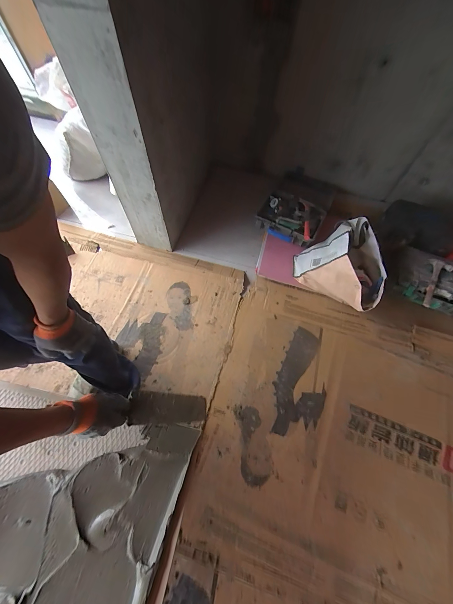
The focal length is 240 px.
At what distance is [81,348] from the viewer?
2.001ft

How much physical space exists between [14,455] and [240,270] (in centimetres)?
105.2

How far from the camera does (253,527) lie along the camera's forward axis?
0.81m

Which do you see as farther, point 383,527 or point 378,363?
point 378,363

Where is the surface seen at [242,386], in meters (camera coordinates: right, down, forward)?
(0.070, 0.359, 1.016)

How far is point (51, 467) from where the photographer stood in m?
0.55

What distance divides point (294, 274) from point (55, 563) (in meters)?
1.23

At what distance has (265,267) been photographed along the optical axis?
4.168ft

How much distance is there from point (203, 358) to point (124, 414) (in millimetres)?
549

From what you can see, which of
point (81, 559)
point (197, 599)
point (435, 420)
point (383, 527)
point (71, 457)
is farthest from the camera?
point (435, 420)

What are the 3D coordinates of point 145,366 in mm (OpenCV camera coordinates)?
(-352, 280, 1032)

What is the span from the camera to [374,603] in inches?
29.04

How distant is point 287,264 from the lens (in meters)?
1.27

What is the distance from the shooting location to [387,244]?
1.29m

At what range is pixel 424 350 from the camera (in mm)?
1126

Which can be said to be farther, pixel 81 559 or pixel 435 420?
pixel 435 420

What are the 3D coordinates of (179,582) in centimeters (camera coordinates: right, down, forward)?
(-15.2, 90.6, 77.0)

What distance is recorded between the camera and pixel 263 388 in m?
1.02

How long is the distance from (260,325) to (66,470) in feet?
2.78

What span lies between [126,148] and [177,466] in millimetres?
1016

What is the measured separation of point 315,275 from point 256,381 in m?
0.56

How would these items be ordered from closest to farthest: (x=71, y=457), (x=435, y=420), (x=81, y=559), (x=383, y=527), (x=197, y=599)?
(x=81, y=559) → (x=71, y=457) → (x=197, y=599) → (x=383, y=527) → (x=435, y=420)

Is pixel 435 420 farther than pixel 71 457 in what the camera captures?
Yes
